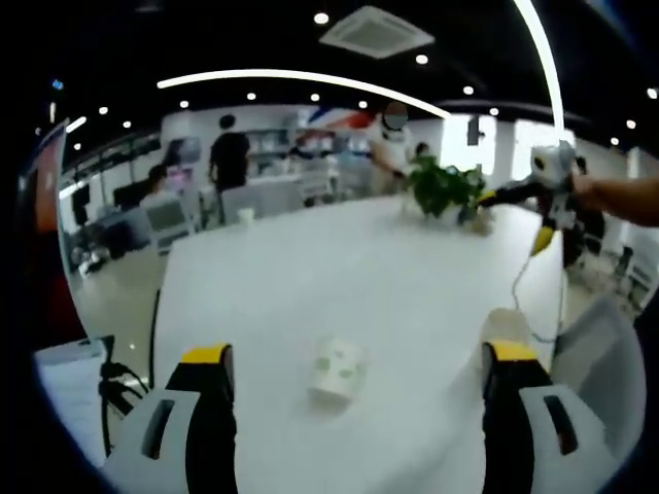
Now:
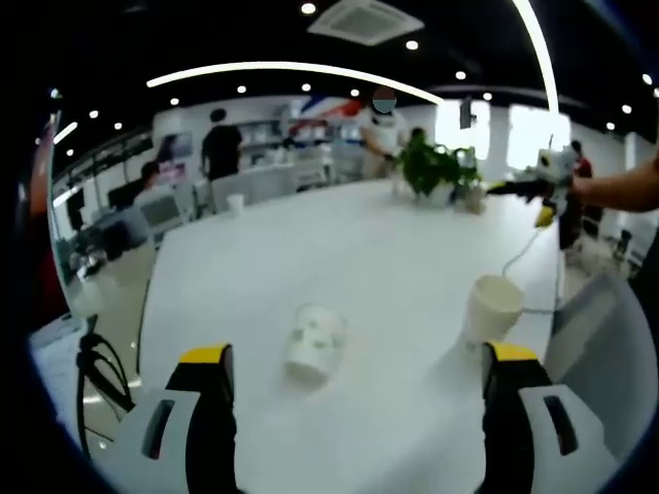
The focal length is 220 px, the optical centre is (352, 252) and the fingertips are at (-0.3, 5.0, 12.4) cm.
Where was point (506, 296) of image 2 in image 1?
[512, 320]
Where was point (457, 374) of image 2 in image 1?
[467, 396]
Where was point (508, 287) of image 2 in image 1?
[514, 310]
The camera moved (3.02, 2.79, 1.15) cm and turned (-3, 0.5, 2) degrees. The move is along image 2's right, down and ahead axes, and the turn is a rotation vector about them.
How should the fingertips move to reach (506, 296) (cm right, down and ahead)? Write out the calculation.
Match in image 1: (512, 320)
Lens distortion: too large to triangulate
Depth by eye ~ 22.6 cm
Right of the camera ~ 19.5 cm
Down from the camera ~ 5.6 cm
Offset = (right, down, depth) - fingertips = (19.5, 5.6, 22.6) - (-0.3, 5.0, 12.4) = (19.8, 0.6, 10.2) cm
Between the fingers? no
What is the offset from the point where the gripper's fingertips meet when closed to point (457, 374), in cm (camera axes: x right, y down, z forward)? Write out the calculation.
Match in image 1: (467, 396)
Lens distortion: too large to triangulate
Depth by eye ~ 23.2 cm
Right of the camera ~ 13.8 cm
Down from the camera ~ 15.9 cm
Offset = (right, down, depth) - fingertips = (13.8, 15.9, 23.2) - (-0.3, 5.0, 12.4) = (14.1, 10.9, 10.8) cm
Between the fingers? no
